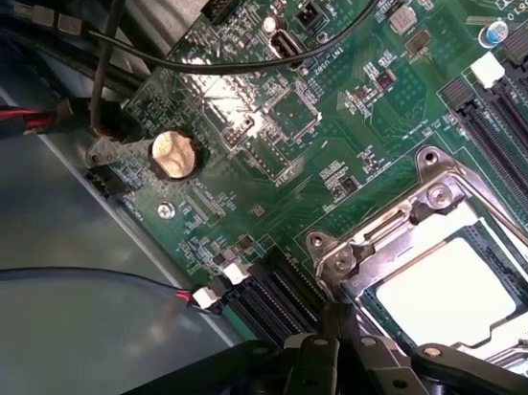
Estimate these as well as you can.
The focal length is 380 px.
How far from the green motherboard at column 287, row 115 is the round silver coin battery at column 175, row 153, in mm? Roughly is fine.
50 millimeters.
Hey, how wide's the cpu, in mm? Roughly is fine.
43 millimeters.
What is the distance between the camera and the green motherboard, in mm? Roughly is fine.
148 millimeters.
